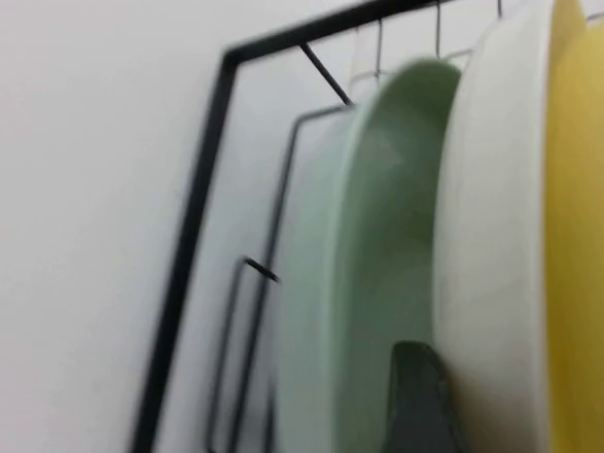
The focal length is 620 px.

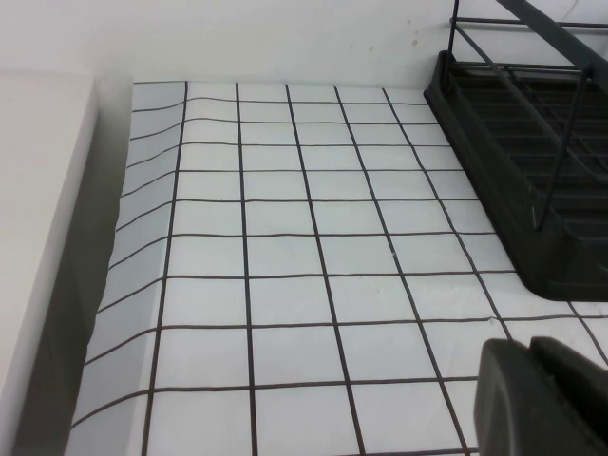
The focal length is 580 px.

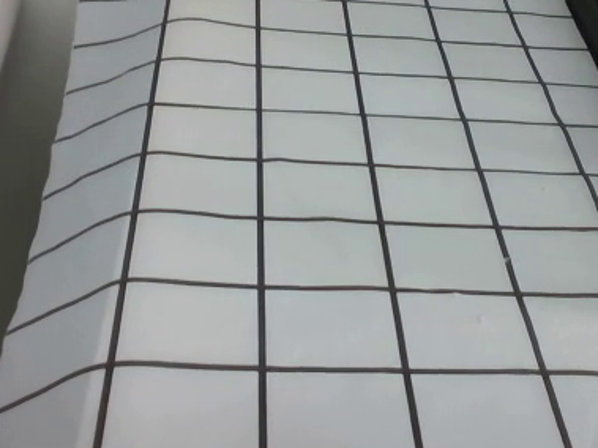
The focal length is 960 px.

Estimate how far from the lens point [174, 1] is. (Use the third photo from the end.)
318 millimeters

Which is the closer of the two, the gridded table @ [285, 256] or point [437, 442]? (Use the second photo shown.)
Point [437, 442]

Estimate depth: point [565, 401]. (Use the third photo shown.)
312 millimeters

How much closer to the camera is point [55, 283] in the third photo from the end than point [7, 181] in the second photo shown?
161 millimeters

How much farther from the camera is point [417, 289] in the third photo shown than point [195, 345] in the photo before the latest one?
51 millimeters

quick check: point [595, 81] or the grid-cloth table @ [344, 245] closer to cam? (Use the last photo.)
The grid-cloth table @ [344, 245]

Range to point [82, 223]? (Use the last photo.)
367 millimeters

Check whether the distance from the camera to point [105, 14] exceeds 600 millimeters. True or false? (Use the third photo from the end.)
False

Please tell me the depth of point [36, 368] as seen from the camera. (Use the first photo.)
223 millimeters

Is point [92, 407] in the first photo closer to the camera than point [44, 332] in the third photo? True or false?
True

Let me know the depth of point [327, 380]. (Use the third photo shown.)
310 millimeters

